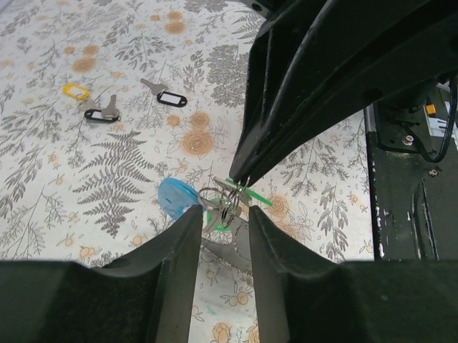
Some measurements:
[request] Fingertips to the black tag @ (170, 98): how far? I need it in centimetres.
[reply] Looks like 32.2cm.
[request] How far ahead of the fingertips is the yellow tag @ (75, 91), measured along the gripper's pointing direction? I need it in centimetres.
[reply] That'd be 30.1cm.
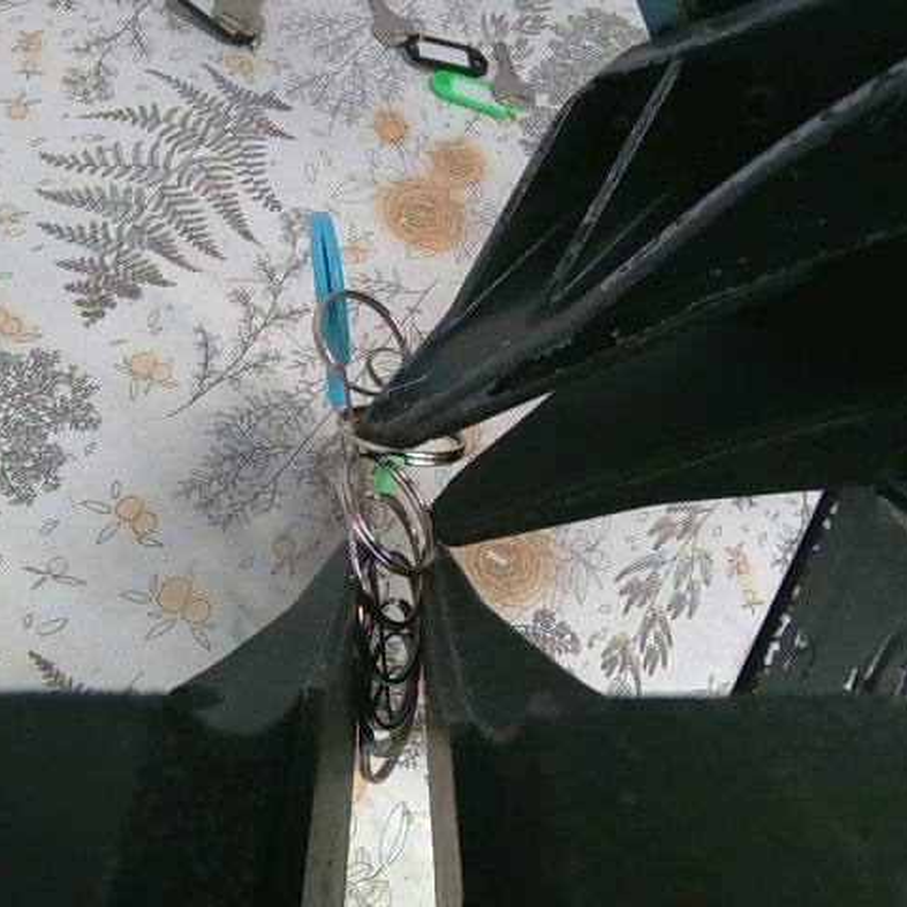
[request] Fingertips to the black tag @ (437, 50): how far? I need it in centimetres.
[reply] Looks like 34.5cm.
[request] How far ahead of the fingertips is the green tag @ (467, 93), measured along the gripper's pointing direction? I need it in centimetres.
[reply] That'd be 32.1cm.
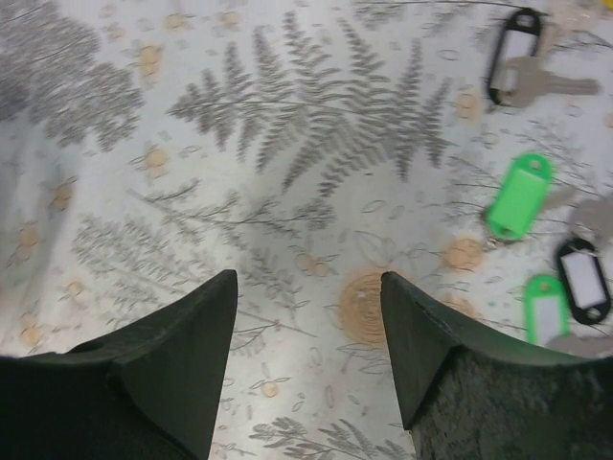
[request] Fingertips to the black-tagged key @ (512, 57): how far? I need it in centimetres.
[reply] Looks like 15.9cm.
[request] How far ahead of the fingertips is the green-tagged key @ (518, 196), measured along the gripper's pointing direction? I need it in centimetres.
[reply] That'd be 6.1cm.
